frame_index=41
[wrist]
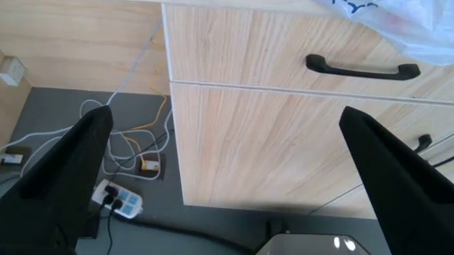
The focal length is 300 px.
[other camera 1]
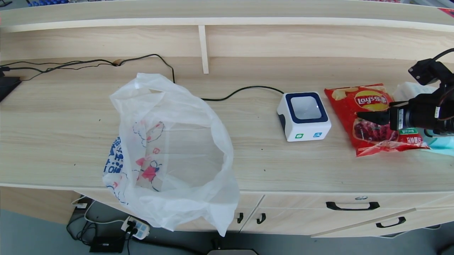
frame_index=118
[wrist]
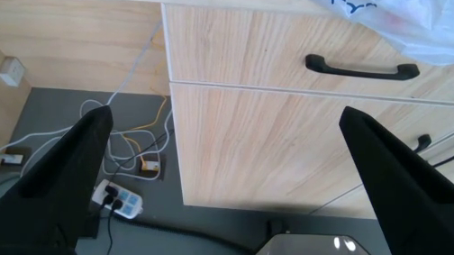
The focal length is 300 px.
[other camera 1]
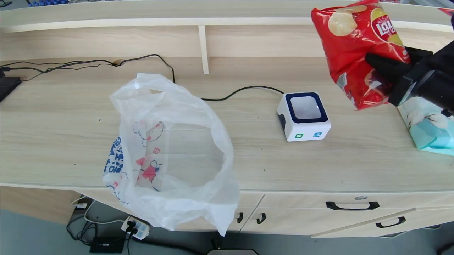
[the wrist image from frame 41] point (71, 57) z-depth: 99.9 cm
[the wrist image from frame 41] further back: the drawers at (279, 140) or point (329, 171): point (329, 171)
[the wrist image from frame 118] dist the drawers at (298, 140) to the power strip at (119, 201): 70.7 cm
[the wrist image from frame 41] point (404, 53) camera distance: 26.3 cm
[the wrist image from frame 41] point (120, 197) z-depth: 100.3 cm
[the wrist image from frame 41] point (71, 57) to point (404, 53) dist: 102.1 cm
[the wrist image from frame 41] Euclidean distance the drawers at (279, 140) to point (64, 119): 90.4 cm
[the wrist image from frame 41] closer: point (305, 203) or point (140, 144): point (305, 203)
